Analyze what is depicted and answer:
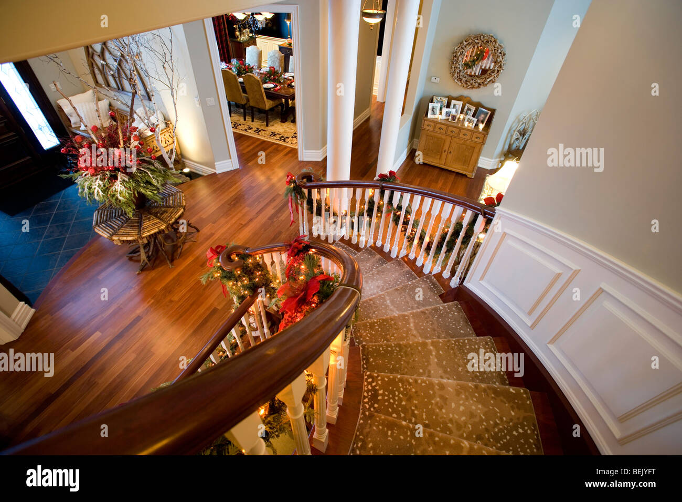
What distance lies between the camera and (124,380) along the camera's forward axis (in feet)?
9.26

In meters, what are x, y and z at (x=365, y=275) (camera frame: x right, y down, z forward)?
(0.25, 0.25, 3.11)

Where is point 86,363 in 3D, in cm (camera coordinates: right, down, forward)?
(-239, 106, 293)

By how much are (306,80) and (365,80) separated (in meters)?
2.07

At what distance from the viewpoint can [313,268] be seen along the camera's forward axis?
160 centimetres

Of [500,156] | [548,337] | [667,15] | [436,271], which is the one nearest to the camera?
[667,15]

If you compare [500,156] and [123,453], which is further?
[500,156]

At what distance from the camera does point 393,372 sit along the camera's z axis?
2049 millimetres

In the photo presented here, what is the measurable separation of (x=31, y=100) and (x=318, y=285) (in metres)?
6.84

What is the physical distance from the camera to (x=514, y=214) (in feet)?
6.82

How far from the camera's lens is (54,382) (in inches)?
110

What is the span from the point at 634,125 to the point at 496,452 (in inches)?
67.0

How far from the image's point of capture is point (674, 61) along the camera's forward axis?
1254mm

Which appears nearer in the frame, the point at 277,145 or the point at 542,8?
the point at 542,8

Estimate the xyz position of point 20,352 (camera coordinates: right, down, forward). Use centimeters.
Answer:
(-304, 96, 296)

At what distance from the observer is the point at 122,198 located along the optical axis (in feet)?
10.7

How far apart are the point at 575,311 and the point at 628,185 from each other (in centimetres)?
75

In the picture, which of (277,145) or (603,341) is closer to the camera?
(603,341)

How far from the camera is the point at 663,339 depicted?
55.5 inches

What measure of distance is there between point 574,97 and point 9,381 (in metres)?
4.74

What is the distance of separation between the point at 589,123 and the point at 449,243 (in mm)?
1343

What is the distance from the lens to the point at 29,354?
2.95 meters
